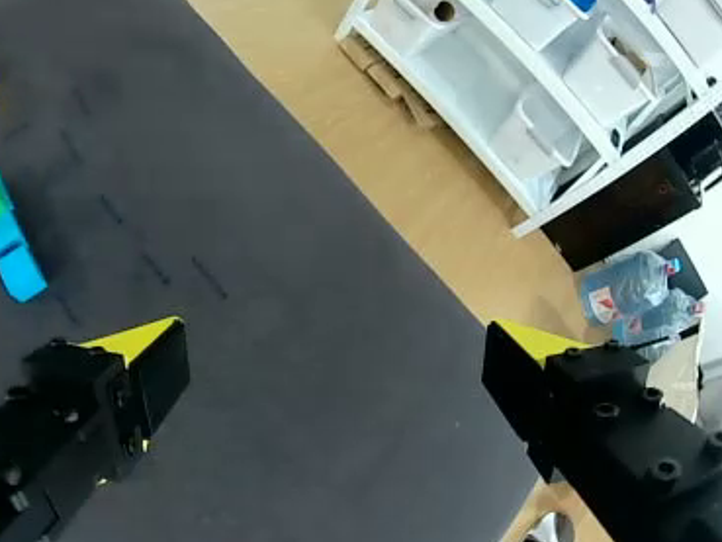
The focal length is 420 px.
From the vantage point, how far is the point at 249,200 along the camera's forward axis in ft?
1.23

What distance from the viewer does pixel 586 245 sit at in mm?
1568

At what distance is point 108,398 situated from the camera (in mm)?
70

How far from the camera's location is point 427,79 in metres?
1.45

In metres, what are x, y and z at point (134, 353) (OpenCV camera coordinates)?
(-0.052, 0.022, 0.085)

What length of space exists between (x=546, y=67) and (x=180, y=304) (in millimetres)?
1269

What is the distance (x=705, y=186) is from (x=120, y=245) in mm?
1780

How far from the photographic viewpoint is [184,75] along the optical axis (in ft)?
1.24

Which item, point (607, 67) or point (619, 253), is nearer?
point (607, 67)

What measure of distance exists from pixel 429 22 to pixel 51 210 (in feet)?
4.43

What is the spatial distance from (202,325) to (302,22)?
156.4 cm

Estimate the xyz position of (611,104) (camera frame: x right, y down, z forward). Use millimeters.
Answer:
(807, -483, 1062)

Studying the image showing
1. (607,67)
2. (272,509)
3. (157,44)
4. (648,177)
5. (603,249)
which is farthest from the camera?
(603,249)

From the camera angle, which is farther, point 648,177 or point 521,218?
point 521,218

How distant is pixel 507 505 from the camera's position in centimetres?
39.6

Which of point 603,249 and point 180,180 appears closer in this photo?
point 180,180

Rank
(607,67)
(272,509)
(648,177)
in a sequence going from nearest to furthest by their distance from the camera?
(272,509), (607,67), (648,177)

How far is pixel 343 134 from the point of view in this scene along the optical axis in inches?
54.48

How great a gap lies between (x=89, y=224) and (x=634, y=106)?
4.511 ft

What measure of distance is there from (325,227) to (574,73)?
1.14 m

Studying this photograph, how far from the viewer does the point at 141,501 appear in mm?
256

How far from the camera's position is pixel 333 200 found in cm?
41.7

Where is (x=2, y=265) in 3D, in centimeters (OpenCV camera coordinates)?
(-26.9, 1.4, 22.8)
